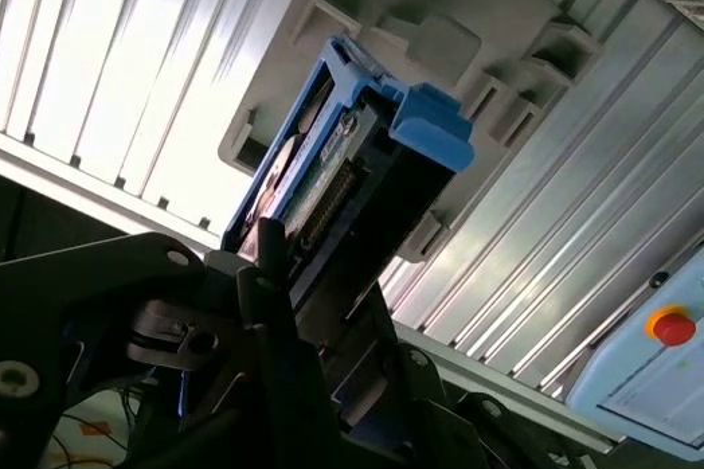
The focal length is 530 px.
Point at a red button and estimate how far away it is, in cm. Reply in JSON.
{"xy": [672, 329], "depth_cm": 46.1}
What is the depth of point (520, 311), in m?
0.519
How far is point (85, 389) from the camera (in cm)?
9.9
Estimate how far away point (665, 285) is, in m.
0.457
